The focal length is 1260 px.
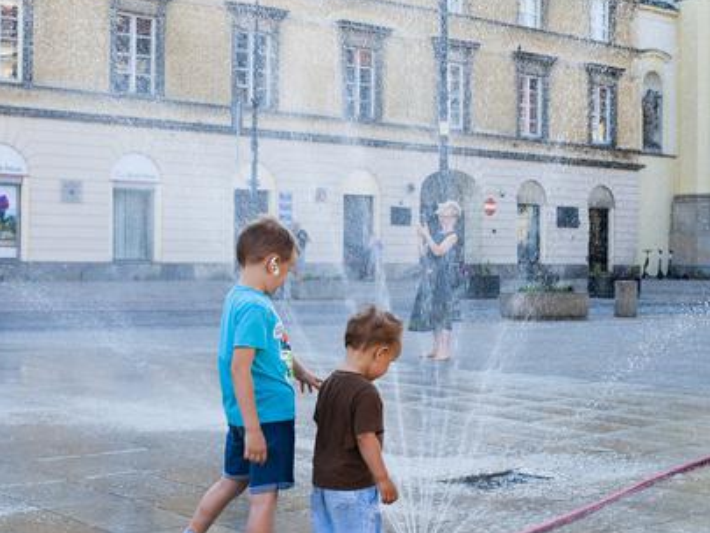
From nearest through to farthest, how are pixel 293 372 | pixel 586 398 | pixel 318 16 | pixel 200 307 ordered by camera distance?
pixel 293 372
pixel 586 398
pixel 200 307
pixel 318 16

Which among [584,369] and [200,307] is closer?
[584,369]

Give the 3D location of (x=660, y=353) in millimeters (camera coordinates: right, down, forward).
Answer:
(3788, 1078, 15442)

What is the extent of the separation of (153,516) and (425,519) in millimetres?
1283

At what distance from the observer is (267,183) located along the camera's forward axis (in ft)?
117

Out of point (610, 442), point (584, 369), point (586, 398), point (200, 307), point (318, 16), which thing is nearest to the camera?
point (610, 442)

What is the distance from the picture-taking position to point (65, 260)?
1250 inches

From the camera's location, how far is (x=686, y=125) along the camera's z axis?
154ft

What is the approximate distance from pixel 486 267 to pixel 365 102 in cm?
612

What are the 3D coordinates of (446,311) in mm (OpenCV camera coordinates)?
(1032, 506, 14204)

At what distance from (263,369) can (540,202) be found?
128 feet

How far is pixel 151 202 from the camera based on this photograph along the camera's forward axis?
33374mm

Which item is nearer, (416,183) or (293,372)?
(293,372)

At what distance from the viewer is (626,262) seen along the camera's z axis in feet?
149

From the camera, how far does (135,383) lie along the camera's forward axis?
11858mm

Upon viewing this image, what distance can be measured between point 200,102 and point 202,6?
2568mm

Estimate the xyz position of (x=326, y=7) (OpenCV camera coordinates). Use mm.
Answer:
(-798, -7431, 36305)

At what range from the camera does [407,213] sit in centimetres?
3851

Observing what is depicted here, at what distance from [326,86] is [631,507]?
3112cm

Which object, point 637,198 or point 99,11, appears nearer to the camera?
point 99,11

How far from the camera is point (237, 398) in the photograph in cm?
445

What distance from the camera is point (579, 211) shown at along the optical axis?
1736 inches

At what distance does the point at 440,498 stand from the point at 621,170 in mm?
39954
